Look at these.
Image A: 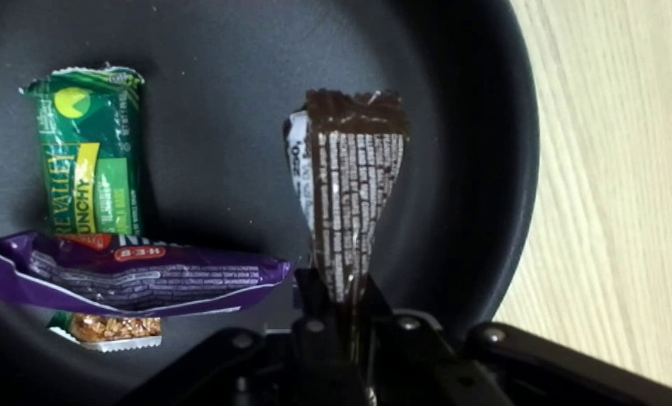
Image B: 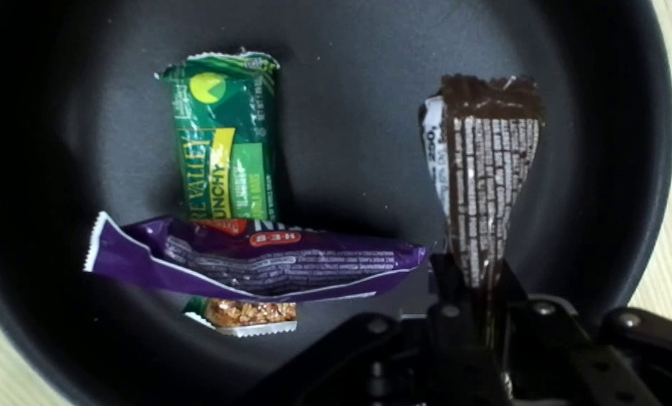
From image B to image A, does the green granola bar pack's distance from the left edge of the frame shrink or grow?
Shrink.
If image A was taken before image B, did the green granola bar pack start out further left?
Yes.
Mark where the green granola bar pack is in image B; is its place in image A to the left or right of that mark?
Left.
